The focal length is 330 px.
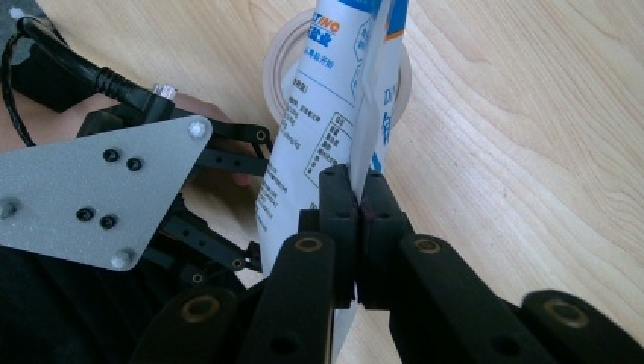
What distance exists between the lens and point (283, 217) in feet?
0.480

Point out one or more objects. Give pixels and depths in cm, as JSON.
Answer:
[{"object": "tape roll", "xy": [275, 58], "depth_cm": 17.3}]

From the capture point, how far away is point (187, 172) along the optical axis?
4.65 inches

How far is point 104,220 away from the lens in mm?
110

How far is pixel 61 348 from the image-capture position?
0.232 metres

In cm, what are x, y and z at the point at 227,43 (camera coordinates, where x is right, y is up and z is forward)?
(-7.6, 11.2, 26.5)

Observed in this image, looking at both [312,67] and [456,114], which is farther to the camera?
[456,114]

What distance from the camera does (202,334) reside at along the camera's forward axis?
51 millimetres

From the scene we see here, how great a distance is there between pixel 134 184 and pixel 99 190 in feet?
0.035

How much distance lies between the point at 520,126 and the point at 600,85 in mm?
73

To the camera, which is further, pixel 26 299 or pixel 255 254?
pixel 26 299

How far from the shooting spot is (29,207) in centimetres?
10.2

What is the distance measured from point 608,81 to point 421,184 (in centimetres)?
17.2

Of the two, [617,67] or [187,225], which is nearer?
[187,225]

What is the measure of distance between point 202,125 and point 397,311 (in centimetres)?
8.8

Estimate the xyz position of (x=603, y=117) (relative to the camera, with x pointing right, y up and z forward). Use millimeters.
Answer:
(228, 52, 265)

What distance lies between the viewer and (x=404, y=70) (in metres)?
0.173

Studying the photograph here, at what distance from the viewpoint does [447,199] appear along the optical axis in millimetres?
266
